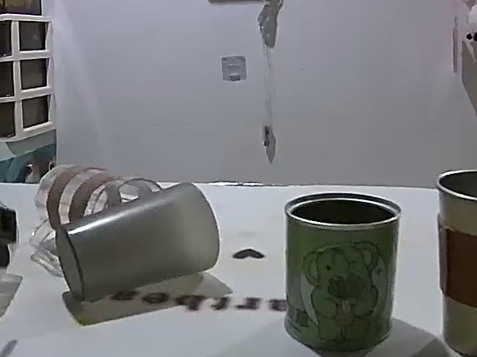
Which way, left or right, should the robot turn its wrist to bring the grey tumbler to the middle of the picture?
left
Suppose a fan blew on the grey tumbler from the side that faces the centre of the picture. Which way would it get pushed, left or right?
left
